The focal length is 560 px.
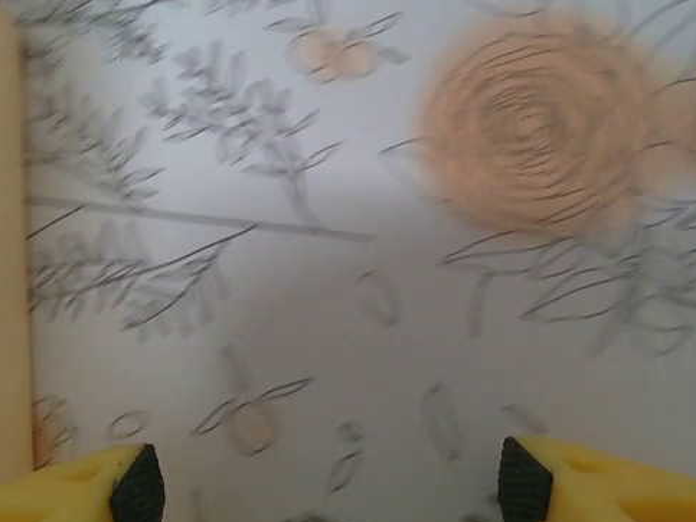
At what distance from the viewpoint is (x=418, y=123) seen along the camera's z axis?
0.111 m

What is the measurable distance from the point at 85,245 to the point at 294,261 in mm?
47

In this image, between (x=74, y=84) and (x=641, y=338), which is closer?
(x=641, y=338)

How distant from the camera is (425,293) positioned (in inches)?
4.12

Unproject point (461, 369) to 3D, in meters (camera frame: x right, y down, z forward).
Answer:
(0.020, 0.019, 0.101)

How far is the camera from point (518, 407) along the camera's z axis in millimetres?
98

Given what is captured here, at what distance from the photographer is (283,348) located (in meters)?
0.107

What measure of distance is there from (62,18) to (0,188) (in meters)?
0.046

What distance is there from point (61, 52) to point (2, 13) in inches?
0.58

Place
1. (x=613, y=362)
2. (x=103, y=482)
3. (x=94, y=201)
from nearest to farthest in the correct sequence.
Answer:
(x=103, y=482)
(x=613, y=362)
(x=94, y=201)

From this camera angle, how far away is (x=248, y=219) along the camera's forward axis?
11.3 centimetres

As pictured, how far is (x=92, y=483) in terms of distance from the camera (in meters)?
0.073

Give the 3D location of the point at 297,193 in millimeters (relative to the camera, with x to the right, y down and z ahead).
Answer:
(-10, -13, 113)

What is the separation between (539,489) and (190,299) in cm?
7.1

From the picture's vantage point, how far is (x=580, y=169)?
0.105 meters

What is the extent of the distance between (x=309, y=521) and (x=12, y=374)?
0.065 meters

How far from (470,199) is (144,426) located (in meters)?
0.076

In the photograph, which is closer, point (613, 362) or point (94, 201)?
point (613, 362)

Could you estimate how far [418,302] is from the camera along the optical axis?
0.105 m

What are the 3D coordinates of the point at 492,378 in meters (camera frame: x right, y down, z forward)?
(0.025, 0.021, 0.100)

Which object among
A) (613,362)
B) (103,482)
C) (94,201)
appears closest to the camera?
(103,482)

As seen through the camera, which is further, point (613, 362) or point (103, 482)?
point (613, 362)

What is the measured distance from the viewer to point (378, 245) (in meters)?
0.108
